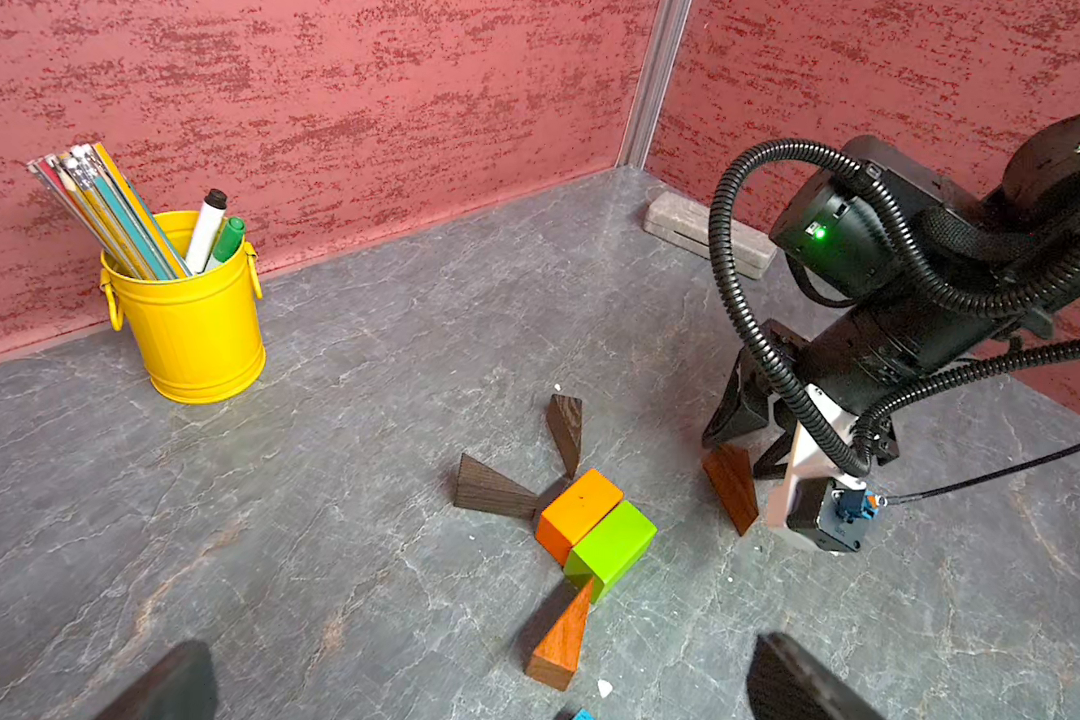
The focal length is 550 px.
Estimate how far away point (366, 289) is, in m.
0.583
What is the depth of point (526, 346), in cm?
54.9
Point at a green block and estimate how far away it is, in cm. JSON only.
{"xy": [610, 548], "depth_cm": 36.7}
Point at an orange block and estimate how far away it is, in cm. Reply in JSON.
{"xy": [583, 505], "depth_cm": 38.9}
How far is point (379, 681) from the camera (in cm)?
32.2
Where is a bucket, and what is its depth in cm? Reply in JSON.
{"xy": [193, 318], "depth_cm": 40.3}
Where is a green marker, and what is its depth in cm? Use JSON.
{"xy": [231, 237], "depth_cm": 41.3}
